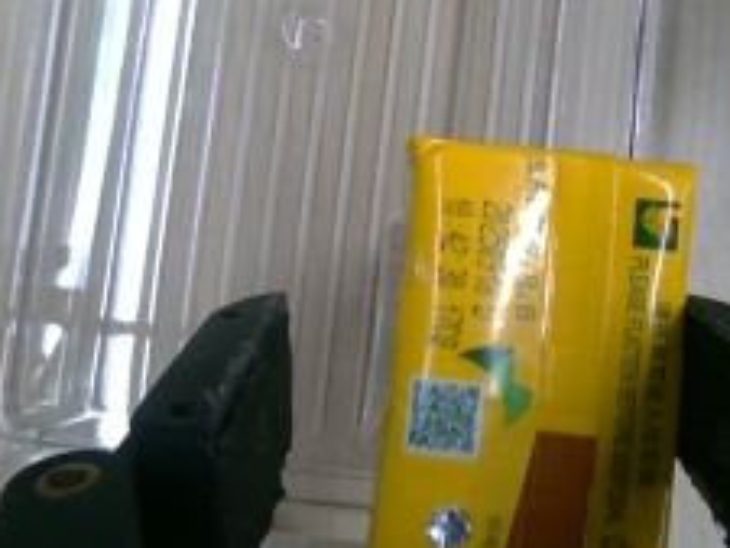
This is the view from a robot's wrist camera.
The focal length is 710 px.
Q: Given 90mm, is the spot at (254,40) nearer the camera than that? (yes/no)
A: no
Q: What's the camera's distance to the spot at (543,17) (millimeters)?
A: about 216mm
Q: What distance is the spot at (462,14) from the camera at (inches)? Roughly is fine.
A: about 9in
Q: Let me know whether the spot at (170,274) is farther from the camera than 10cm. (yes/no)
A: yes
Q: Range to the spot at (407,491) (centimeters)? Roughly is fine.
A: about 9cm
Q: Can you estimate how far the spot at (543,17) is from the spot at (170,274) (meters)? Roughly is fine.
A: about 0.14m
